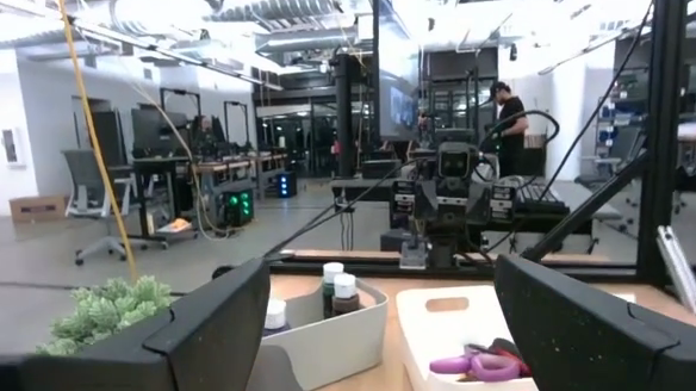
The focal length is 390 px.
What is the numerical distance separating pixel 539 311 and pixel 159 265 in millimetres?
3927

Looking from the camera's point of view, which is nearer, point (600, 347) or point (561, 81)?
point (600, 347)

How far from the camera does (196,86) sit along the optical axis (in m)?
5.78

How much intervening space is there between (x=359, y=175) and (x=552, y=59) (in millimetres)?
5030

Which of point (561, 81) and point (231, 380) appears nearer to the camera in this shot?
point (231, 380)

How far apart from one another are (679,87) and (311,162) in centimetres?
528.4

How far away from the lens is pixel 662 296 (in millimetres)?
631

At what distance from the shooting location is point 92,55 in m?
5.50

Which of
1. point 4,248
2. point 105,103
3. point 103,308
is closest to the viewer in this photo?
point 103,308

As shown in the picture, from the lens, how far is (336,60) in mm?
1220

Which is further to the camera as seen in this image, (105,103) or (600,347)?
(105,103)

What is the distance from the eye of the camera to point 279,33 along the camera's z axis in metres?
5.52

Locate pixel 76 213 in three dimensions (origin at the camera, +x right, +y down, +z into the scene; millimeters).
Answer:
(-2550, 174, 3569)

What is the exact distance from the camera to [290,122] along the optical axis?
18.738 feet

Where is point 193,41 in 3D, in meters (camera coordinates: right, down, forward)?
(-2.225, -2.224, 5.538)

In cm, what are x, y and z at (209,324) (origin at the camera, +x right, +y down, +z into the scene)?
(-2.6, 2.4, 7.1)

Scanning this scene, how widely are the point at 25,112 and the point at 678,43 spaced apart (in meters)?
6.75

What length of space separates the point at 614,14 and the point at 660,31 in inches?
204.13

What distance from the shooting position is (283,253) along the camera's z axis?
883 mm

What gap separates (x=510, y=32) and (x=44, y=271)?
19.472 feet

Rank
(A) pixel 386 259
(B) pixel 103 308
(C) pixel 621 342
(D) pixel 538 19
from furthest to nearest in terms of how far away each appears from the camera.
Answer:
1. (D) pixel 538 19
2. (A) pixel 386 259
3. (B) pixel 103 308
4. (C) pixel 621 342

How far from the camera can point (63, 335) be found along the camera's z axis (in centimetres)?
31.6

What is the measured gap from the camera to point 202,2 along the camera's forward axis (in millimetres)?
4656
